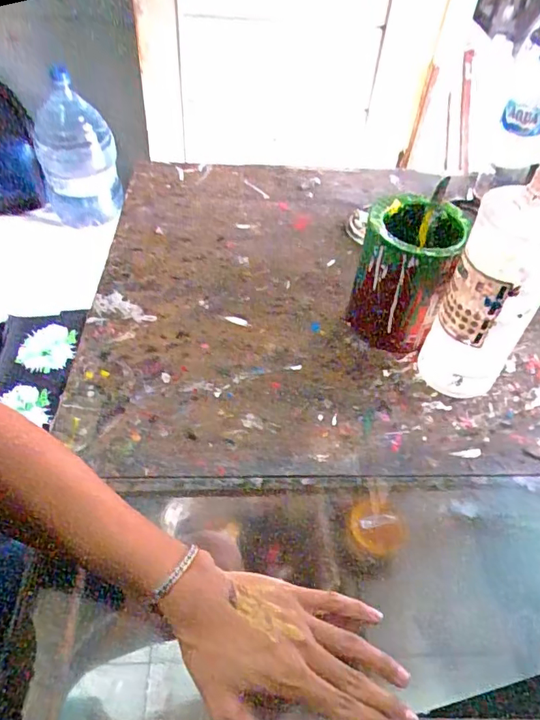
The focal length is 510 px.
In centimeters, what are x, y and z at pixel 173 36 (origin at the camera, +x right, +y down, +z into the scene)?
(-34.1, -113.8, 182.3)

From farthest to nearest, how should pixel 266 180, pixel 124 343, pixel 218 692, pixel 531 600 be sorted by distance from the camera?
pixel 266 180 > pixel 124 343 > pixel 531 600 > pixel 218 692

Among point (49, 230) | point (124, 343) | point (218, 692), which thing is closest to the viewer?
point (218, 692)

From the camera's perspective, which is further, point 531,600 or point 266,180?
point 266,180

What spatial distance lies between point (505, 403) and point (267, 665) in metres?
0.371

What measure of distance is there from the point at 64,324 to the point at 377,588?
128.0 cm

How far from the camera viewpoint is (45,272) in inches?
73.19

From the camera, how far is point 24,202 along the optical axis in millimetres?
1795

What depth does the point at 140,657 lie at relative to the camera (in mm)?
904

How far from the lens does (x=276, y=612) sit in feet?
1.171

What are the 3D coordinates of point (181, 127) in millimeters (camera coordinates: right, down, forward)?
(-377, -993, 2199)

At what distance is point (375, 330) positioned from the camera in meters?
0.583

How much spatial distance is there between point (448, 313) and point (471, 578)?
24.2cm

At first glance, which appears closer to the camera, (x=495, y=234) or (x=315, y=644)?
(x=315, y=644)

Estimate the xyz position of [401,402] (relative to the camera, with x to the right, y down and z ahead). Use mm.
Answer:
(141, 46, 541)

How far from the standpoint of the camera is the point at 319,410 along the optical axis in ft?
1.735

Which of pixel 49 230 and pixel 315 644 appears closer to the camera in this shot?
pixel 315 644

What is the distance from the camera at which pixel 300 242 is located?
2.376 feet

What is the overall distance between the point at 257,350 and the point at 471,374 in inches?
9.13

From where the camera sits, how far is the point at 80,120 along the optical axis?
62.51 inches

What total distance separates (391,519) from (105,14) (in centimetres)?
143.6

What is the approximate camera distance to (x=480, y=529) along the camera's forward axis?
17.72 inches

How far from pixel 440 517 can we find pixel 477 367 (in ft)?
0.518
